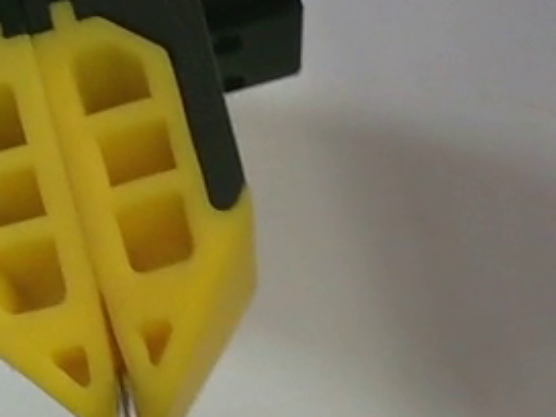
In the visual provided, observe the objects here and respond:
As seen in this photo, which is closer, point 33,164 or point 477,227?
point 33,164

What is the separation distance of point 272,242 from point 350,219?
4.0cm

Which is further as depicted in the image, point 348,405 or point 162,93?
point 348,405

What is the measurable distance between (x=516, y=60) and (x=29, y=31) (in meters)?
0.397

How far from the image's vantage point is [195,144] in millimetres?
118

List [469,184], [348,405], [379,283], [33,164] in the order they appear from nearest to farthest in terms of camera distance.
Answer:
[33,164]
[348,405]
[379,283]
[469,184]

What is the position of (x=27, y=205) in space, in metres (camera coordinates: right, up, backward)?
(-0.038, 0.000, -0.118)

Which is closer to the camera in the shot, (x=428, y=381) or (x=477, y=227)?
(x=428, y=381)

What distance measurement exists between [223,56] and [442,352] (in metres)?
0.227

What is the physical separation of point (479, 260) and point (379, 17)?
0.556 feet

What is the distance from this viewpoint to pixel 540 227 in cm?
40.6

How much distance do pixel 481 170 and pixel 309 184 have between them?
0.087 metres

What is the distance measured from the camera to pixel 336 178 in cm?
40.9

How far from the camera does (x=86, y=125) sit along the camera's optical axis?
0.115 m

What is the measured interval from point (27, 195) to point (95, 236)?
13mm

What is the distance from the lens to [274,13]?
0.542 feet

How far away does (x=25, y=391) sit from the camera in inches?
12.63

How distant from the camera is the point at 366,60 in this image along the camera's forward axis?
1.519 feet

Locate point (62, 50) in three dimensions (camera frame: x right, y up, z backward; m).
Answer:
(-0.032, 0.024, -0.117)

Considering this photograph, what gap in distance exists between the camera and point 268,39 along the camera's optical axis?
0.554 ft

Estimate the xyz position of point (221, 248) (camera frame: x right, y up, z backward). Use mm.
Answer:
(-8, -6, -116)

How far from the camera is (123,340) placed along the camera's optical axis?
112 mm

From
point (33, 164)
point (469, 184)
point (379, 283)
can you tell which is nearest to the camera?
point (33, 164)
